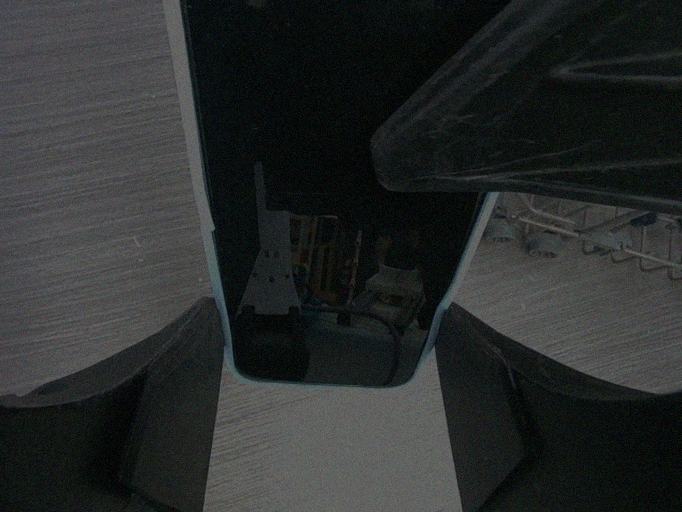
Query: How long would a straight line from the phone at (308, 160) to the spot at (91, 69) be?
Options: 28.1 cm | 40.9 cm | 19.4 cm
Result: 40.9 cm
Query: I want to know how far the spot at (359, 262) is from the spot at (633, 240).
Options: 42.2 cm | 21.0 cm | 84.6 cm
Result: 42.2 cm
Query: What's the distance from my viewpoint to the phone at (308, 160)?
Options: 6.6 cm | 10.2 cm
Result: 10.2 cm
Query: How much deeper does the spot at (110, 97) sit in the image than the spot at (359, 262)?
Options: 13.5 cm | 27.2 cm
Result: 27.2 cm
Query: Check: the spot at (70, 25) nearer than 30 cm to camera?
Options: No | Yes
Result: No
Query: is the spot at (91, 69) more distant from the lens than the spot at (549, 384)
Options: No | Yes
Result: Yes
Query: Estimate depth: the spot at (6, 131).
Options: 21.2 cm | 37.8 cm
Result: 37.8 cm
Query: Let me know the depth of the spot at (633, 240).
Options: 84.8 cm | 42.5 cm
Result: 42.5 cm
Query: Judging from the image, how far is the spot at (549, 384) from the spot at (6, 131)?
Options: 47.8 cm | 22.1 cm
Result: 47.8 cm
